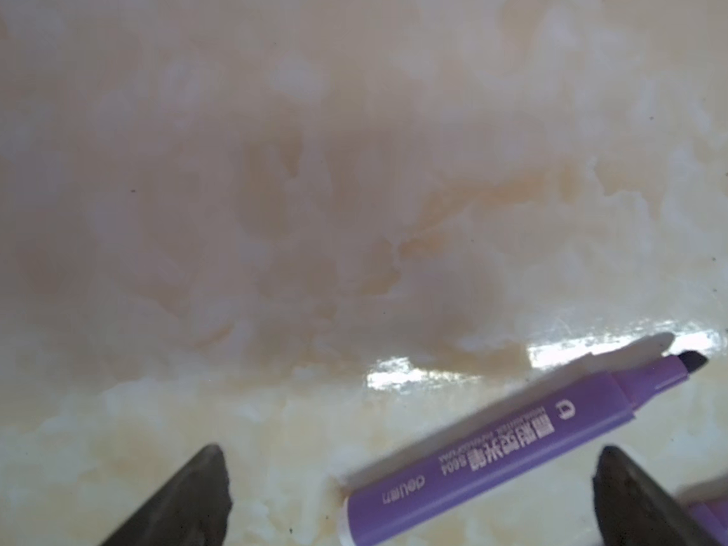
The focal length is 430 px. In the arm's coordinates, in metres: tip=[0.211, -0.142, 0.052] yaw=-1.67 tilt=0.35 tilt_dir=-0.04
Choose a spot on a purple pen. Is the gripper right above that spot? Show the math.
Purple pen: pixel (506, 448)
Where the gripper would land: (405, 375)
Gap right in the picture ≈ 0.031 m
Gap up in the picture ≈ -0.018 m
Picture right, in the arm's axes = (cos(yaw), sin(yaw)) = (cos(-1.67), sin(-1.67)) = (-0.099, -0.995)
Picture up, in the arm's axes = (-sin(yaw), cos(yaw)) = (0.995, -0.099)
Move = gap right · picture right + gap up · picture up = 0.031 · (-0.099, -0.995) + (-0.018) · (0.995, -0.099) = (-0.021, -0.029) m
Goal = tip + move = (0.211, -0.142) + (-0.021, -0.029) = (0.190, -0.171) m
Distance to move = √((-0.021)² + (-0.029)²) = 0.036 m
Lined up (within 0.02 m)? 0.036 ≥ 0.02, so no
